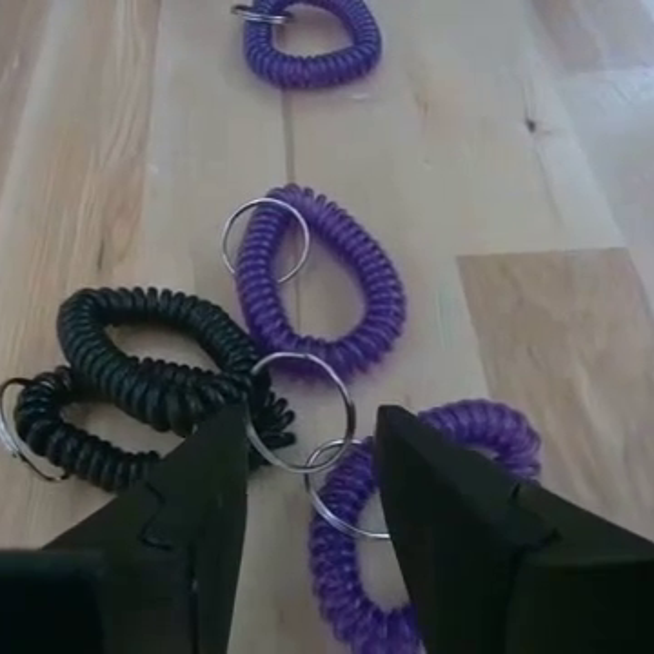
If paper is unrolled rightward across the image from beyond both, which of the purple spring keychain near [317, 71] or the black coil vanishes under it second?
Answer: The purple spring keychain
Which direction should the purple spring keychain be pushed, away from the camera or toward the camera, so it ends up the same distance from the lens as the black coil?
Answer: Toward the camera
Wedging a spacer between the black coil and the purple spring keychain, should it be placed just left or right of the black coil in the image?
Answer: Right
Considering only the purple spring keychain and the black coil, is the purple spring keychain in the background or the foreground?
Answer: The background
